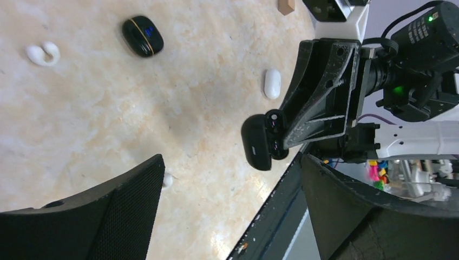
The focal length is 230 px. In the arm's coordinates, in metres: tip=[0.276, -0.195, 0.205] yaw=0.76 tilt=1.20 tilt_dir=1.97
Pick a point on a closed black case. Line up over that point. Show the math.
Closed black case: pixel (142, 36)
Where the gripper would land: (127, 167)
Gap right in the image ~ -0.006 m, ignoring height (the point only appears right of the landing spot because of the viewpoint)
Gap up in the image ~ 0.166 m
Image right, in the arm's axes = (cos(yaw), sin(yaw)) = (cos(0.76), sin(0.76)) = (0.725, 0.689)
Image up, in the arm's axes = (-sin(yaw), cos(yaw)) = (-0.689, 0.725)
Move = gap right * image right + gap up * image up = -0.006 * (0.725, 0.689) + 0.166 * (-0.689, 0.725) = (-0.119, 0.116) m
Goal = tip + move = (0.276, -0.195) + (-0.119, 0.116) = (0.157, -0.079) m
Length of the move = sqrt((-0.119)**2 + 0.116**2) = 0.166 m
Lined up before the move (within 0.02 m)? 0.166 >= 0.02, so no
